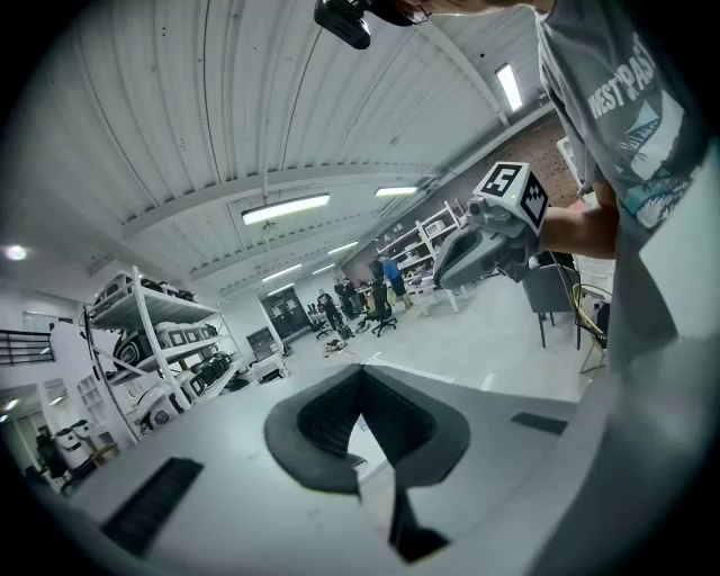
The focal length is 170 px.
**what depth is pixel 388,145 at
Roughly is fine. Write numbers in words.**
two hundred eleven centimetres

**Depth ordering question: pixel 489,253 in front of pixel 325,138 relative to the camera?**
yes

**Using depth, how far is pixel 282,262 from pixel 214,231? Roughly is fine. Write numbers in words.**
two hundred sixty-nine centimetres

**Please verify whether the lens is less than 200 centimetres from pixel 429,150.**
no

